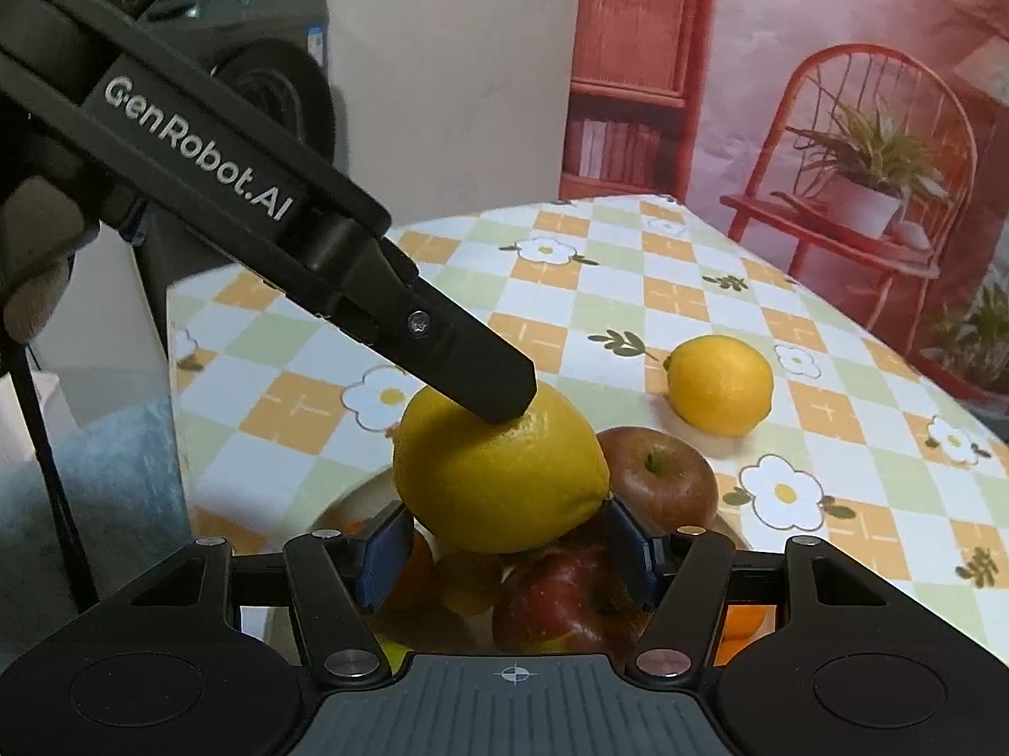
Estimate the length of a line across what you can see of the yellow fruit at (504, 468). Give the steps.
Real size ≈ 5.6 cm
Opposite edges: (393, 472), (607, 465)
Apparent size = √((607 − 393)² + (472 − 465)²) = 214 px
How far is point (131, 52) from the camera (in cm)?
4.7
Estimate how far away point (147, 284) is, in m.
0.828
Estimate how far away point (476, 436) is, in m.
0.124
